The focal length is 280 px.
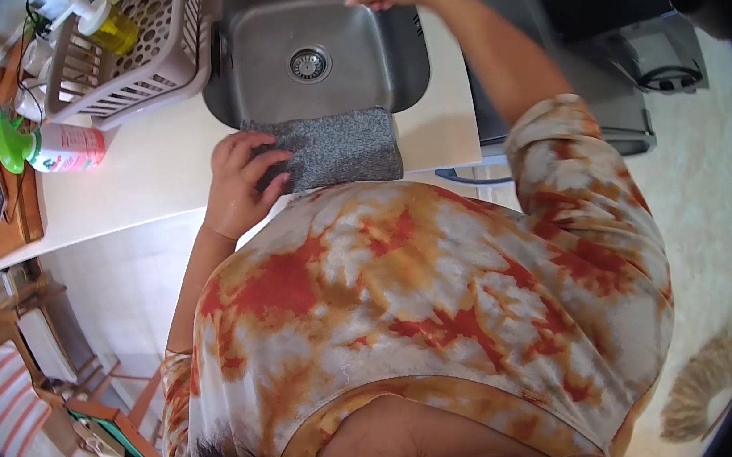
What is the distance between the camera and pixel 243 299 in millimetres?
182

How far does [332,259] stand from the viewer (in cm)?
19.5

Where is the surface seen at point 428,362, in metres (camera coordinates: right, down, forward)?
(0.035, 0.074, 0.136)

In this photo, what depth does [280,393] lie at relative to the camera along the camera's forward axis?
0.461 feet

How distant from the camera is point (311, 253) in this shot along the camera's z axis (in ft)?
0.678

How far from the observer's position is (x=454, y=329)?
0.141 metres

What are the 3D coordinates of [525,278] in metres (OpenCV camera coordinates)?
(0.098, 0.031, 0.146)

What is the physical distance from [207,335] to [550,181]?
0.988 ft

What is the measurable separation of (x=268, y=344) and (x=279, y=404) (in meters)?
0.042

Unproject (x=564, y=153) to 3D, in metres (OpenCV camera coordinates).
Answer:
(0.171, -0.063, 0.184)

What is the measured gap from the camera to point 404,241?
7.02 inches

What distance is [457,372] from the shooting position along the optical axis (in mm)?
127

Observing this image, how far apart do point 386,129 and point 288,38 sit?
0.383 metres

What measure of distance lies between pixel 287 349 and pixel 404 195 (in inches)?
5.41

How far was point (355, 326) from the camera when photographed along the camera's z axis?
159 mm

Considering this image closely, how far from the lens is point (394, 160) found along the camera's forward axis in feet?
1.327

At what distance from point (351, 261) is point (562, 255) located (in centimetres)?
14.6
